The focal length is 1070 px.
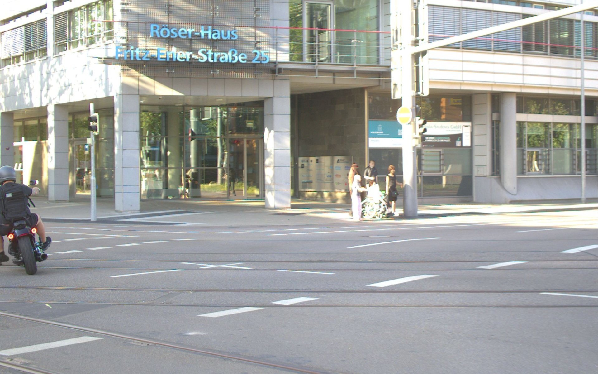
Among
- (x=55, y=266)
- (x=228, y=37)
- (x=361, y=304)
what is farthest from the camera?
(x=228, y=37)

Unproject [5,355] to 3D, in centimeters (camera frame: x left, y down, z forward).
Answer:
(227, 133, 830)

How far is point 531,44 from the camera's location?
40.7 meters

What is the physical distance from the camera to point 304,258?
17.0 metres

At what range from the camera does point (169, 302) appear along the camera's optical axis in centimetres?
1137

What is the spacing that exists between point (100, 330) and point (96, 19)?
98.3 ft

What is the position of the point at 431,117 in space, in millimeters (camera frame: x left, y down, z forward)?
(-5180, -2498, 40972)

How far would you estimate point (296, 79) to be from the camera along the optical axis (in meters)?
37.2

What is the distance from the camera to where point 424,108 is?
35.1 metres

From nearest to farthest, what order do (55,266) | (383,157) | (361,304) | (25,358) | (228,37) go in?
(25,358) < (361,304) < (55,266) < (228,37) < (383,157)

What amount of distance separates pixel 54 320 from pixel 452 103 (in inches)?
1278

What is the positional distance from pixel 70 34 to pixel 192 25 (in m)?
6.75

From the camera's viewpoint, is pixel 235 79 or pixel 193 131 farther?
pixel 193 131

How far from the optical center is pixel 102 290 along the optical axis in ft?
41.4

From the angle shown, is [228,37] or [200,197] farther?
[200,197]

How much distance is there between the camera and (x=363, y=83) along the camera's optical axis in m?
38.8

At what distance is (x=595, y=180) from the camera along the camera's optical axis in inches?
1657

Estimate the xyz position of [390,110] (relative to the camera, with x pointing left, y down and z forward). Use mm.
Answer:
(-3515, -2707, 40072)

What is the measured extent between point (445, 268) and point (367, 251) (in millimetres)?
3079

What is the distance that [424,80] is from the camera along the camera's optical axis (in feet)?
116

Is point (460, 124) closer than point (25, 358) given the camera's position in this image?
No

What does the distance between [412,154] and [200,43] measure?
32.7ft

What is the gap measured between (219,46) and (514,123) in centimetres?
1224
